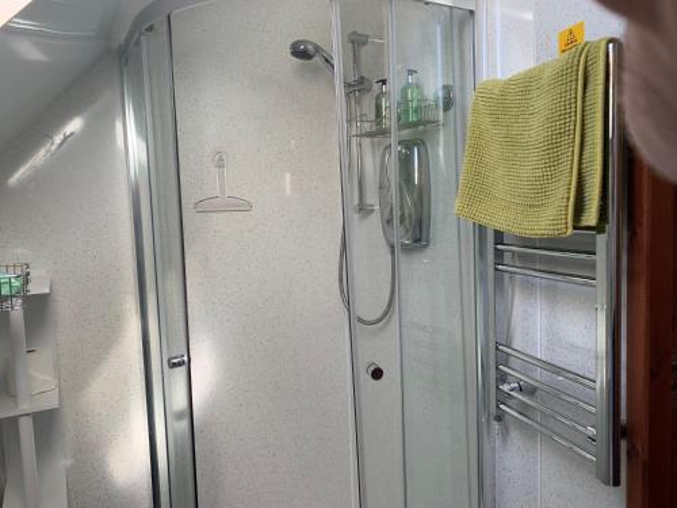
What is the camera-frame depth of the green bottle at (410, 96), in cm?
128.6
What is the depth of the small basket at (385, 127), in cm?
127.5
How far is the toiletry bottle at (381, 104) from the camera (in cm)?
125.8
